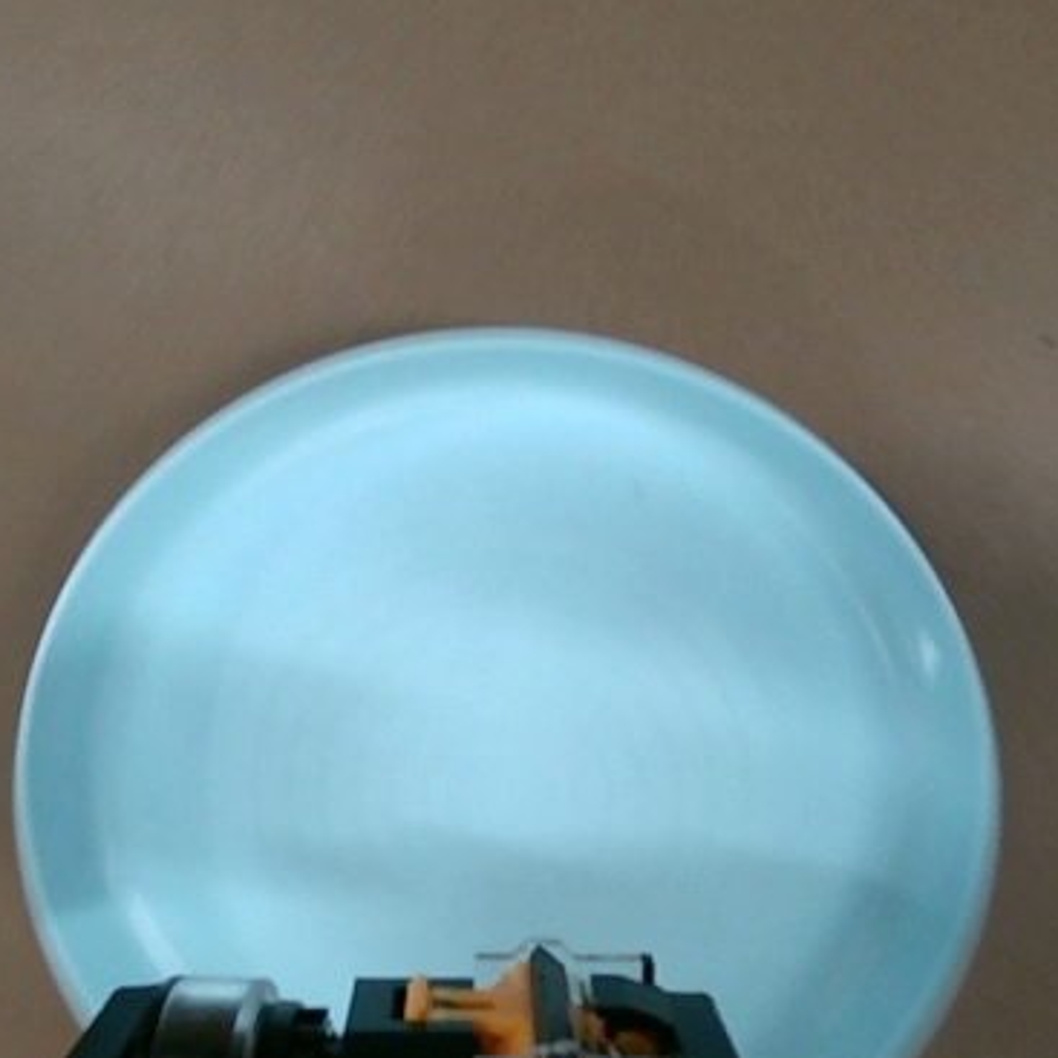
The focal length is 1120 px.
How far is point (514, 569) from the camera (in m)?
0.215
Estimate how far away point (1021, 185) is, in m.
0.201
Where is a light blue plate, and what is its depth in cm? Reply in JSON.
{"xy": [488, 641], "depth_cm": 21.9}
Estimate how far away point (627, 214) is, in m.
0.204
